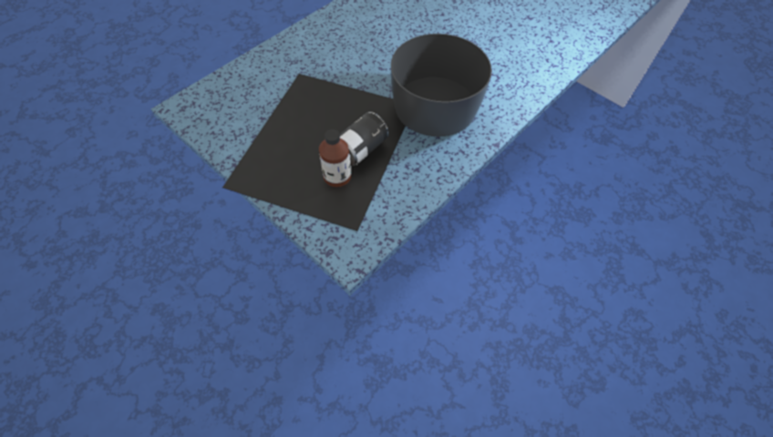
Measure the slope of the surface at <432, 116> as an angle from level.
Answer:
85°
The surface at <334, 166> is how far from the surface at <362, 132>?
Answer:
110 millimeters
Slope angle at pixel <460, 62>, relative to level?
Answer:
84°
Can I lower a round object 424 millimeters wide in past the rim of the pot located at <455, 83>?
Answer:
No
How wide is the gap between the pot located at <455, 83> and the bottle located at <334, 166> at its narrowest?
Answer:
174 millimeters
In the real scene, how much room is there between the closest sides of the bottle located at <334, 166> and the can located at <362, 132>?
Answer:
7 millimeters
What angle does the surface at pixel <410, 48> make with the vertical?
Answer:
3°
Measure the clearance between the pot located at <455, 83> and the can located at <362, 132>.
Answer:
60 millimeters
